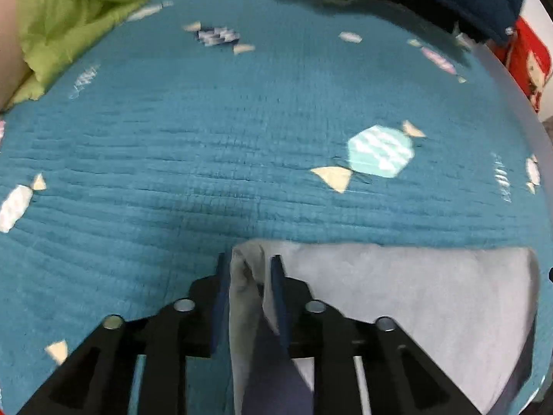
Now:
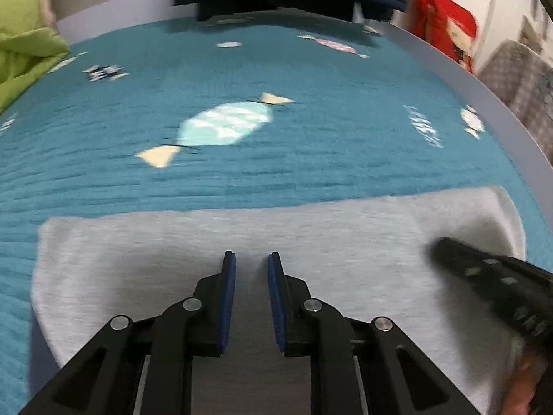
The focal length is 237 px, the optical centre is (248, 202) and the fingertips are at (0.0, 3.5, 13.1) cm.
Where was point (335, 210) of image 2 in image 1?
[458, 258]
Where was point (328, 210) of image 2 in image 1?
[455, 257]
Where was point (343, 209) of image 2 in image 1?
[461, 258]
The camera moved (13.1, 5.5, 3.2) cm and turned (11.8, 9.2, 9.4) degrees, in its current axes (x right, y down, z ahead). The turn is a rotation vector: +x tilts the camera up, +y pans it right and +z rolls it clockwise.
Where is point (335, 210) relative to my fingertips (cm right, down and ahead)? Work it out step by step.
Match in image 1: (458, 258)
Lens distortion: too large to triangulate
Estimated depth ≈ 16.1 cm
Right of the camera ≈ 6.1 cm
Down from the camera ≈ 0.6 cm
Offset = (right, down, depth) − fingertips = (6.1, 0.6, 16.1) − (0.0, 3.5, 13.1) = (6.1, -2.9, 3.0) cm
Between the fingers? no
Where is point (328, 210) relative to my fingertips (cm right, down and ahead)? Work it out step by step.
Match in image 1: (455, 257)
Lens distortion: too large to triangulate
Estimated depth ≈ 16.0 cm
Right of the camera ≈ 5.6 cm
Down from the camera ≈ 0.6 cm
Offset = (right, down, depth) − fingertips = (5.6, 0.6, 16.0) − (0.0, 3.5, 13.1) = (5.6, -2.9, 2.9) cm
Between the fingers? no
